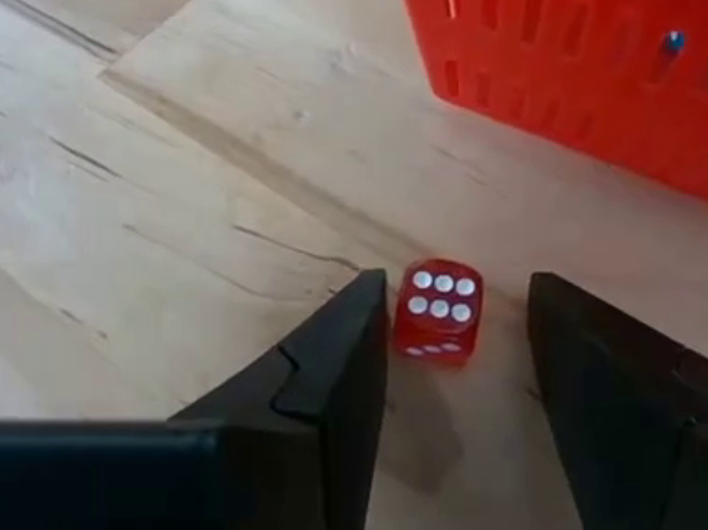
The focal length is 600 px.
### Which side edge, left or right, could the basket located at (x=588, y=26) reach with the shorter sideways trip? Format: JSON
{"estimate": "right"}

### If a hook dragged the basket located at (x=588, y=26) horizontally until it lined up with the picture's centre, would it move left or right? Format: JSON
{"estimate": "left"}

